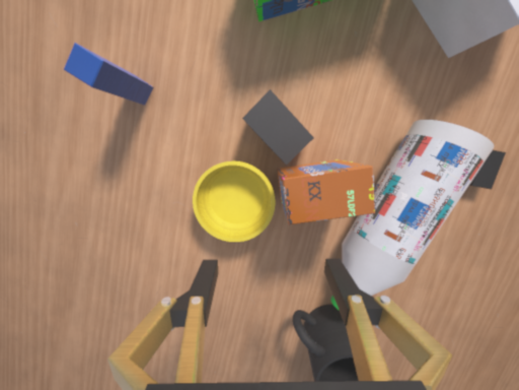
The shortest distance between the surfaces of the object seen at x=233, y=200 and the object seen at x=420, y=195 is 8 cm.
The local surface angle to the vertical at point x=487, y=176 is 90°.
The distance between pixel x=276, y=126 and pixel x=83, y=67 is 16 cm.
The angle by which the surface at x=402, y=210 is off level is 33°.
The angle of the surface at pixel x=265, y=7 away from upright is 0°.
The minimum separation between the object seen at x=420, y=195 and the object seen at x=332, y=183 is 2 cm.
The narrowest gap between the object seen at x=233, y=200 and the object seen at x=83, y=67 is 10 cm.
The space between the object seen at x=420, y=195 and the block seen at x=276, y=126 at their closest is 8 cm.
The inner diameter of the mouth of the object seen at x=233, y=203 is 8 cm.
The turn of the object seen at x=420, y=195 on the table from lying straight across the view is 64°.
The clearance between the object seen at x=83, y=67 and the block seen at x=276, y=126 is 11 cm.
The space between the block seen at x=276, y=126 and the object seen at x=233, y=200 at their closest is 2 cm.
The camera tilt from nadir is 12°.
